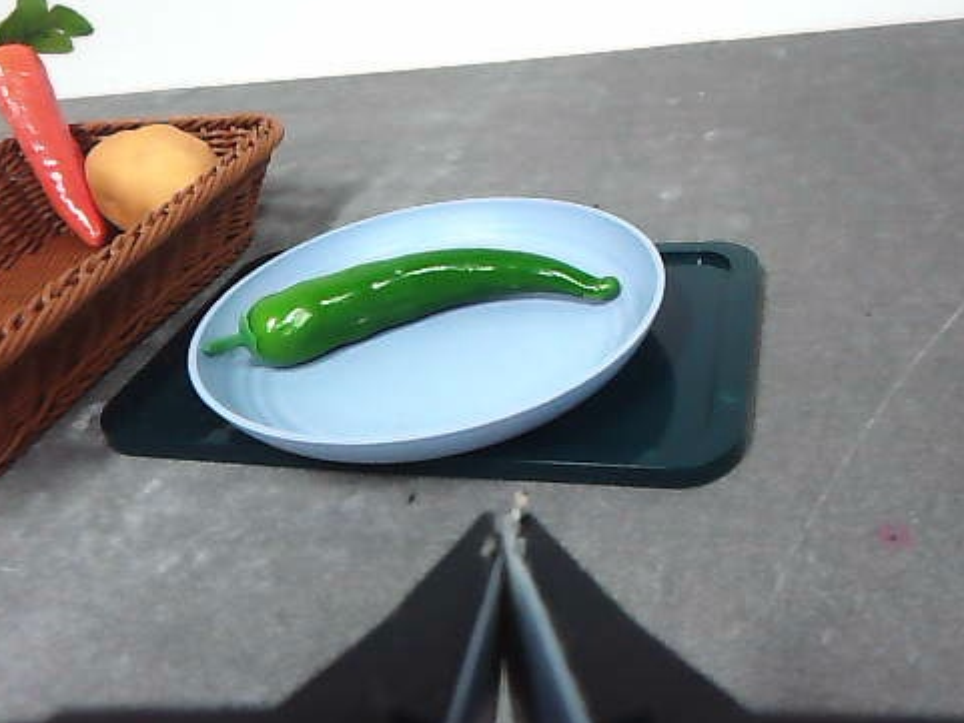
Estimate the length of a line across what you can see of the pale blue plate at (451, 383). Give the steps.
Physical size ≈ 19.0 cm
Edge pixels: (193, 382), (663, 281)
Apparent size = √((663 − 193)² + (382 − 281)²) = 481 px
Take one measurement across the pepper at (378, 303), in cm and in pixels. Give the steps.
Physical size ≈ 14.6 cm
Edge pixels: (236, 333), (568, 264)
Apparent size = √((568 − 236)² + (333 − 264)²) = 339 px
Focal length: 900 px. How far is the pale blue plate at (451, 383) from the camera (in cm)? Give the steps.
Distance from the camera = focal length × physical size ÷ apparent size = 900 × 19.0 ÷ 481 = 35.6 cm
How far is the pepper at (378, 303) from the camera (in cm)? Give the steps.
Distance from the camera = focal length × physical size ÷ apparent size = 900 × 14.6 ÷ 339 = 38.8 cm
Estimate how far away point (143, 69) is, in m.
0.829
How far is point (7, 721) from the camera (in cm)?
26.9
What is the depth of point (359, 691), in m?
0.081
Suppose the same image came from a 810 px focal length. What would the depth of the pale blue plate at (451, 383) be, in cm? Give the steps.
Distance from the camera = focal length × physical size ÷ apparent size = 810 × 19.0 ÷ 481 = 32.0 cm
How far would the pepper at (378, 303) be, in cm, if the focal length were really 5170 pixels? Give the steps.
Distance from the camera = focal length × physical size ÷ apparent size = 5170 × 14.6 ÷ 339 = 222.7 cm
